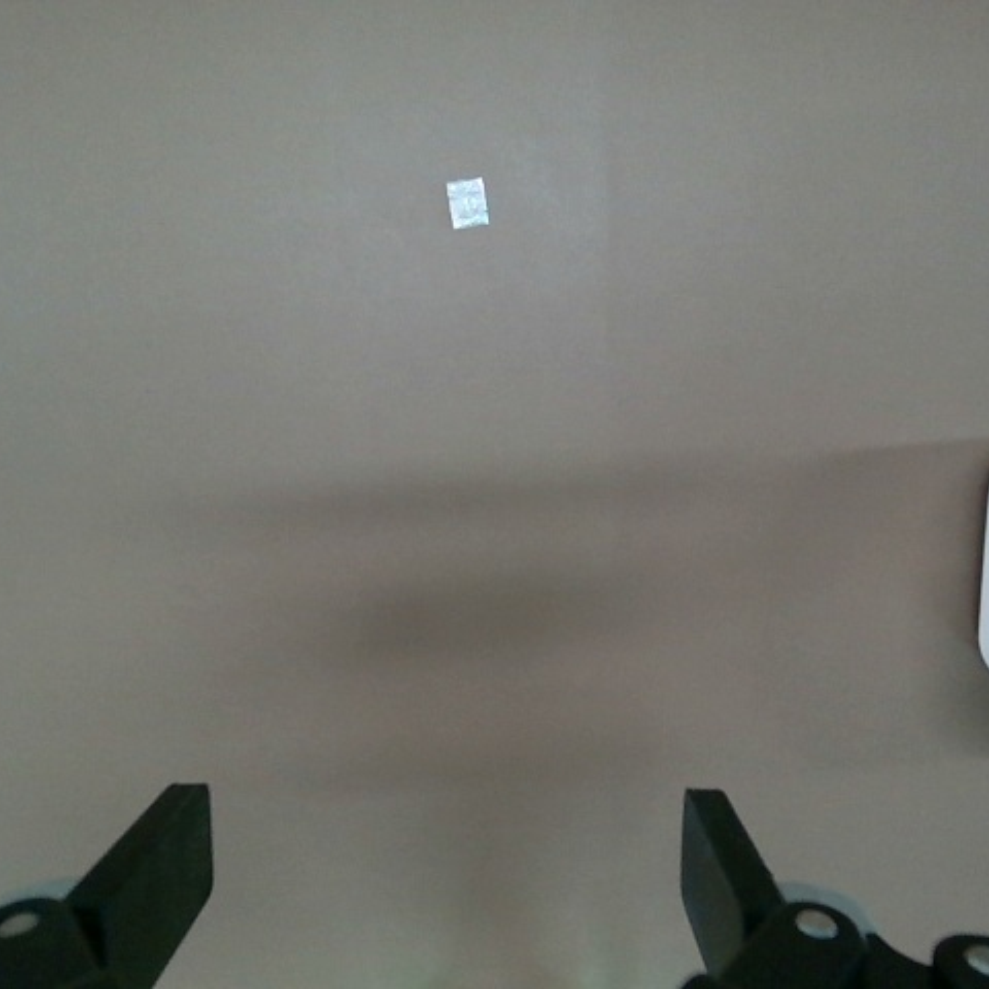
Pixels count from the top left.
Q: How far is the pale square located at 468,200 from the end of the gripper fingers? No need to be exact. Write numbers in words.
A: Four hundred thirty-seven millimetres.
